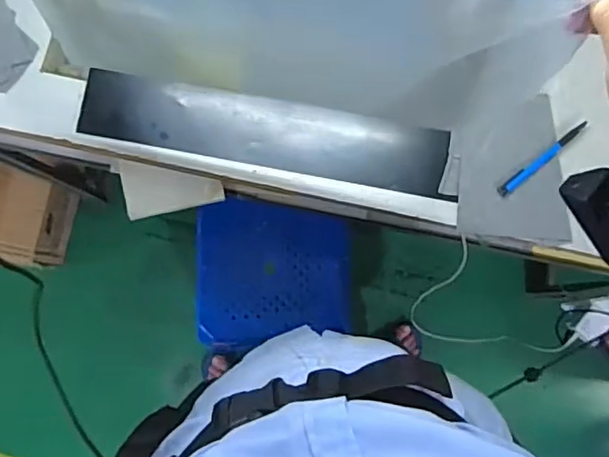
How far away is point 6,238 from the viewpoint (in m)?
1.390

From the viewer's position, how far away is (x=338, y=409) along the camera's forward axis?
14.54 inches

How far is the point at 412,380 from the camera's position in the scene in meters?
0.454

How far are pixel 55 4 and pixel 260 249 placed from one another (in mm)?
632

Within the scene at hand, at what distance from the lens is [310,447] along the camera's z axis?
359 millimetres

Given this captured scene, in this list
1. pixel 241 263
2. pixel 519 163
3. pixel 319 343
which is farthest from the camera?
pixel 241 263

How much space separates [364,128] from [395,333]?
90.5 cm

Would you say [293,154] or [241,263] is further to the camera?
[241,263]

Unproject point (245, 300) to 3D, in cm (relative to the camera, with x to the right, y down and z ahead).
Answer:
(-11.0, 13.4, 109.9)

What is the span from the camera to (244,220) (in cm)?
108.6

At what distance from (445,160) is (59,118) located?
48.6cm

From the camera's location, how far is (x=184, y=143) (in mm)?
738

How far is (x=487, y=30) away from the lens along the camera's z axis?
40.2 cm

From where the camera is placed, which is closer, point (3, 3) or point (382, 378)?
point (382, 378)

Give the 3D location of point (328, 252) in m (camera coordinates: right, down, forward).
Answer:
(0.044, 0.044, 1.073)

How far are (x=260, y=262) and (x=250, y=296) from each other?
6.8cm

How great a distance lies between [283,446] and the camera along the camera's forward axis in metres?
0.365

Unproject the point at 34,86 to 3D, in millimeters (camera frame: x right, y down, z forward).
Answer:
(-340, -179, 744)

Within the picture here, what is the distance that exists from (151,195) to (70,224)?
734 millimetres

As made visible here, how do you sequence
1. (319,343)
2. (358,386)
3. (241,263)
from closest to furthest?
(358,386) < (319,343) < (241,263)

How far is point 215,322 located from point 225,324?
0.019 m

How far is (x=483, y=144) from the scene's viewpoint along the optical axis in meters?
0.735

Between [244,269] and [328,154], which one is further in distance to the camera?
[244,269]
